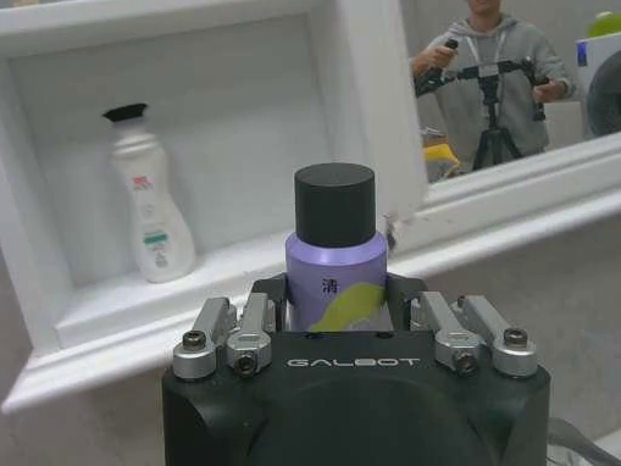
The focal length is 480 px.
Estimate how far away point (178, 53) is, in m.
0.433
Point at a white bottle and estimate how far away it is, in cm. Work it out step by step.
Pixel: (162, 245)
Endpoints: (123, 106), (172, 278)
Apparent size = √((172 - 123)² + (278 - 106)²) = 179 px
Actual size ≈ 14.4 cm
Distance from the camera = focal length × actual size / apparent size = 480 × 14.4 / 179 = 38.6 cm
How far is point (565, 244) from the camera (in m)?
0.585
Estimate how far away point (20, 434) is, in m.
0.428
